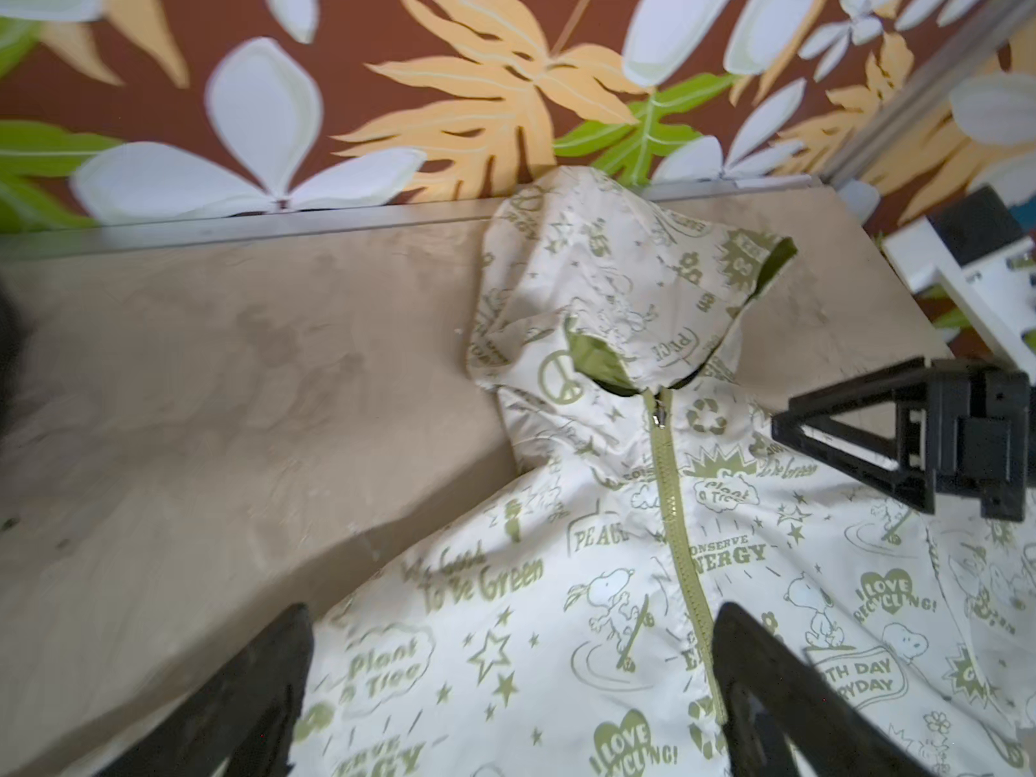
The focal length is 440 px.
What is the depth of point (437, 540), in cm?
23.9
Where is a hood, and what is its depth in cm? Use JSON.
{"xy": [617, 284], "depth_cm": 38.4}
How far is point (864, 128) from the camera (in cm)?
57.8
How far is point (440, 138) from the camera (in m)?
0.350
